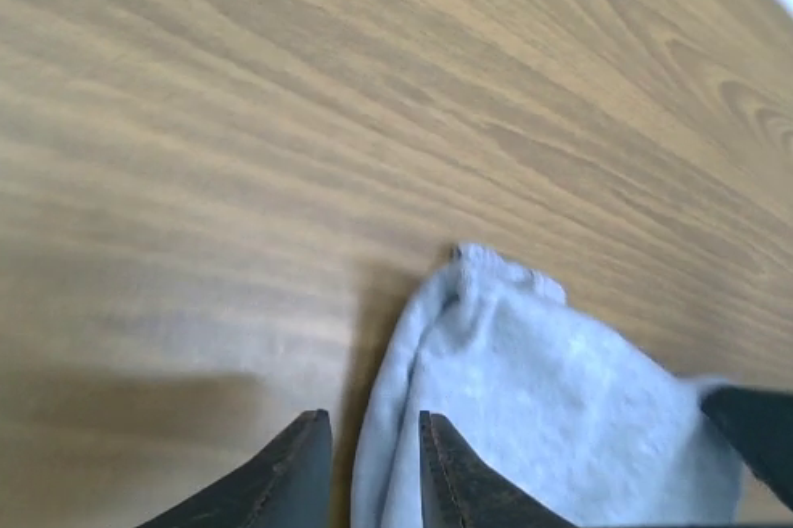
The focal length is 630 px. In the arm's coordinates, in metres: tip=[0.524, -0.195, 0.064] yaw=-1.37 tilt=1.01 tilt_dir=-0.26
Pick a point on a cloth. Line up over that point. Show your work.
Cloth: at (603, 435)
Where the gripper would land: (293, 408)
Gap right in the image ≈ 0.117 m
Gap up in the image ≈ -0.017 m
Image right, in the arm's axes = (cos(yaw), sin(yaw)) = (cos(-1.37), sin(-1.37)) = (0.199, -0.980)
Image up, in the arm's axes = (-sin(yaw), cos(yaw)) = (0.980, 0.199)
Move = gap right × image right + gap up × image up = 0.117 × (0.199, -0.980) + (-0.017) × (0.980, 0.199) = (0.007, -0.118) m
New position = tip + move = (0.524, -0.195) + (0.007, -0.118) = (0.531, -0.313) m
Length of the move = √(0.007² + (-0.118)²) = 0.118 m
Already lined up (within 0.02 m)? 0.118 ≥ 0.02, so no
